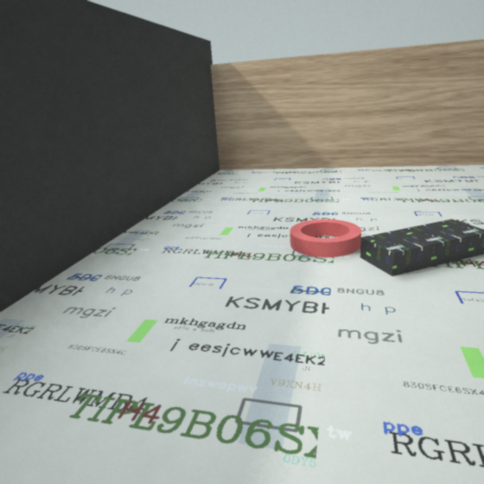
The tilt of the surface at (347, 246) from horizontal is 90 deg.
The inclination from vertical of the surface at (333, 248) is 0 deg.
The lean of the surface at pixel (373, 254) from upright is 0 deg.
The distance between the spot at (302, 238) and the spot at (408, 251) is 15.2 cm.
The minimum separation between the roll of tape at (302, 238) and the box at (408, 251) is 2.0 cm.
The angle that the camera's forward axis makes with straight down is 69 deg.
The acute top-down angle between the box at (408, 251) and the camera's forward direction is 72 deg.
